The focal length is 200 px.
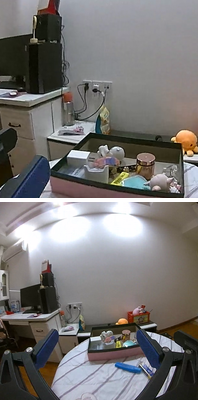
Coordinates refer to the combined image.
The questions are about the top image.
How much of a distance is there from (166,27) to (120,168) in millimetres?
1162

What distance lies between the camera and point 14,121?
1.234 m

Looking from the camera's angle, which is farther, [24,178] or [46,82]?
[46,82]

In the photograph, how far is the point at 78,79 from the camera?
1.614 m

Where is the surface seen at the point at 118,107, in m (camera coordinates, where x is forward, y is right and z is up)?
(1.540, 0.152, -0.063)

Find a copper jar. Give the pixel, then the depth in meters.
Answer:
(145, 164), 0.428 meters

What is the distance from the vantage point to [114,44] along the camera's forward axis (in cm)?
145.8

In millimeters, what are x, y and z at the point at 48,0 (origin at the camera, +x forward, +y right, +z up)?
(1316, -399, 724)

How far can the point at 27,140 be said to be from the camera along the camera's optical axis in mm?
1235

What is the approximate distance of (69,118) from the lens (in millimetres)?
1563

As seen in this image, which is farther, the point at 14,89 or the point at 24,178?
the point at 14,89

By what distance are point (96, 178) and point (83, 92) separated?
1.235 m

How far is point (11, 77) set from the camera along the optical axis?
5.938 ft

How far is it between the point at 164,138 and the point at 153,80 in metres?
0.437

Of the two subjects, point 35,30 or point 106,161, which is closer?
point 106,161

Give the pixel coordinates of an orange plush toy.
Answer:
[187,140]

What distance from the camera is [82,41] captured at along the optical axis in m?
1.539

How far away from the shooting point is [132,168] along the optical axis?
1.558 feet

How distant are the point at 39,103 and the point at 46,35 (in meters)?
0.477
